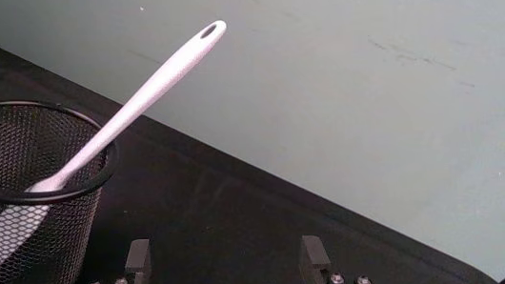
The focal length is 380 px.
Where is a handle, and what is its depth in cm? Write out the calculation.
Location: (201, 44)
Edge pixels: (58, 177), (224, 22)
Size in the image = sqrt((224 - 58)**2 + (177 - 22)**2) = 227 px
Physical size ~ 13.2 cm
Depth = focal length * physical size / size in the image = 380 * 13.2 / 227 = 22.1 cm
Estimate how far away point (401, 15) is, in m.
0.603
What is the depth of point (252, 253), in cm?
32.7
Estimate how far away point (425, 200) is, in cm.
70.1
